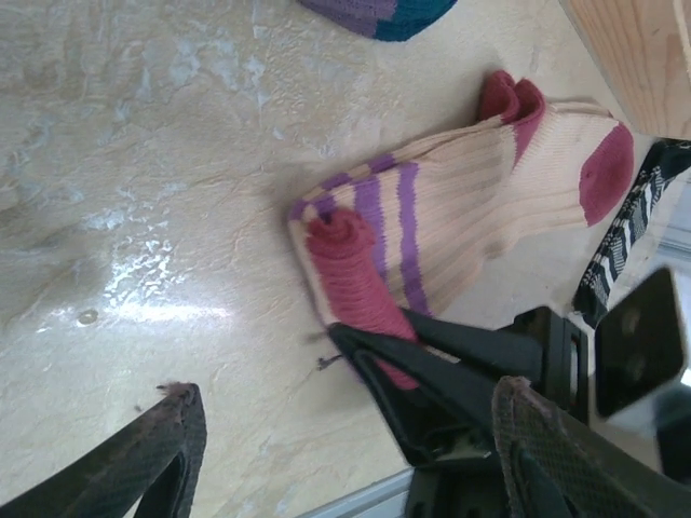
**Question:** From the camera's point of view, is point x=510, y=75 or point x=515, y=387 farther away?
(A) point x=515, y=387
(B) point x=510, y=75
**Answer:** B

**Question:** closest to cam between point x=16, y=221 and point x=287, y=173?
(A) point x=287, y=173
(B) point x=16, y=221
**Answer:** B

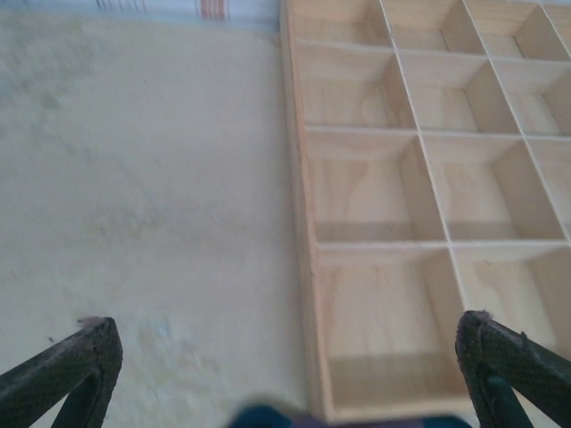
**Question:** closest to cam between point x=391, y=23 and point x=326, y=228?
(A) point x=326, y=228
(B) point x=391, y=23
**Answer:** A

